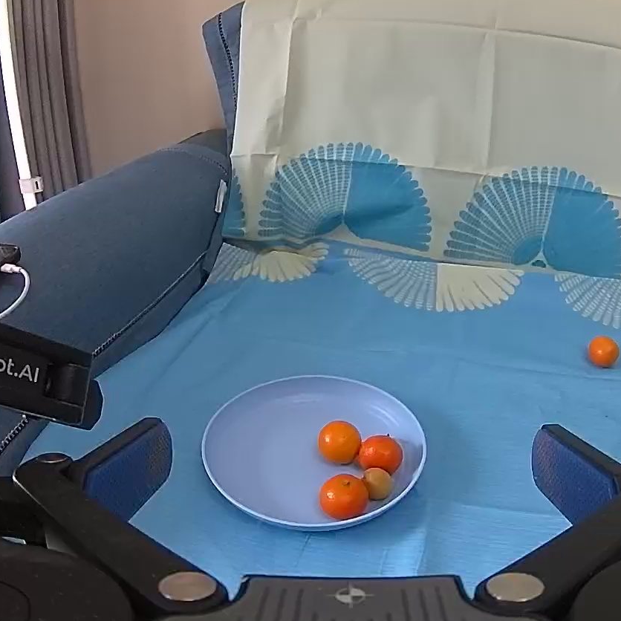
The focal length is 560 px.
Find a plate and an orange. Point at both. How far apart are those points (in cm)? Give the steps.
Plate: pixel (261, 455), depth ≈ 48.1 cm
Orange: pixel (344, 496), depth ≈ 41.1 cm
Difference across the image ≈ 7.6 cm
Depth difference = 48.1 - 41.1 = 7.0 cm
Straight-line distance = sqrt(difference across the image^2 + depth difference^2) = sqrt(7.6^2 + 7.0^2) = 10.3 cm
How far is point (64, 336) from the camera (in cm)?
51.4
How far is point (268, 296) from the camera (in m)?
0.743
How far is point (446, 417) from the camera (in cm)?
53.8
